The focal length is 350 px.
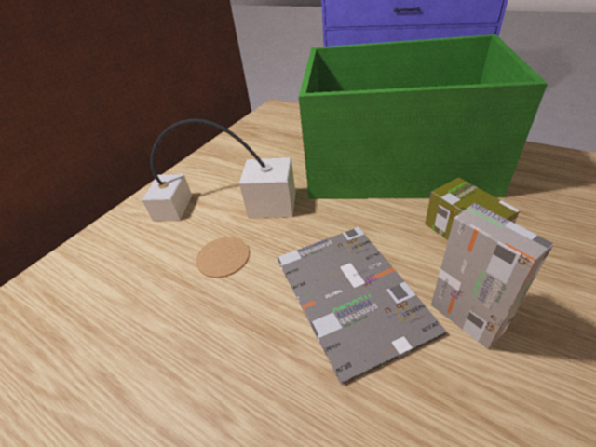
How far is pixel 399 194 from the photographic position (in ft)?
2.29

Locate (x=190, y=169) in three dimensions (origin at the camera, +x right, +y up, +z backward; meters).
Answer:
(-0.265, 0.132, -0.864)

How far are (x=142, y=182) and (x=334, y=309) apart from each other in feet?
2.23

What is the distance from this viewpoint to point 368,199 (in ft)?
2.34

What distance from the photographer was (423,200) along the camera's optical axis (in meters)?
0.69

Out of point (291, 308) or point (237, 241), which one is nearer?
point (291, 308)

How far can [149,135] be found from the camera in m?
0.92

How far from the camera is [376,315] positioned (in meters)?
0.51

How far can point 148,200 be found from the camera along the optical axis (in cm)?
69.0

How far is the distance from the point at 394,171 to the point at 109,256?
56.3cm

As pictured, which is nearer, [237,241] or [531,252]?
[531,252]

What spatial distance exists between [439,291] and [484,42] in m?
0.55

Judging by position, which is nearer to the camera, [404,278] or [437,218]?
[404,278]

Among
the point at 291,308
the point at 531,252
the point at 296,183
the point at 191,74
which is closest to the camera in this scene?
the point at 531,252

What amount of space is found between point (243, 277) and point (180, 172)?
1.298 feet

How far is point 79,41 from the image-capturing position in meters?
0.72

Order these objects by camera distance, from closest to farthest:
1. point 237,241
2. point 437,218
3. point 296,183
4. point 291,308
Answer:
point 291,308, point 437,218, point 237,241, point 296,183

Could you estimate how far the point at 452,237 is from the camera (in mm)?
419

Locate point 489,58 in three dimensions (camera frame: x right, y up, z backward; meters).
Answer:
(0.395, 0.341, -0.723)

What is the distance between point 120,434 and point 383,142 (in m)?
0.58

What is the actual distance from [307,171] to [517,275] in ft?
1.35

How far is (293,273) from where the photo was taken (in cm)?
57.7

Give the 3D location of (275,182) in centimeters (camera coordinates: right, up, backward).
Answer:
(-4.2, 7.6, -63.9)
